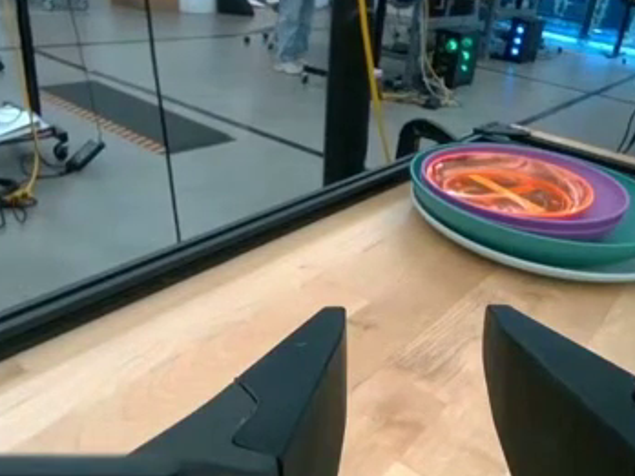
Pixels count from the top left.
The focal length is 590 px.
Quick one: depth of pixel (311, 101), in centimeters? 447.4
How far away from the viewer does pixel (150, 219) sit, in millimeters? 2552
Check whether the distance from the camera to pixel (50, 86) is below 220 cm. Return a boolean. false
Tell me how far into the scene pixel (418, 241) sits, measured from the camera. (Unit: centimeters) 52.9
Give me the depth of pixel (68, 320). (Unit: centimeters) 38.1
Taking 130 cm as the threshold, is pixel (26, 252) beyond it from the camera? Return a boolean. true
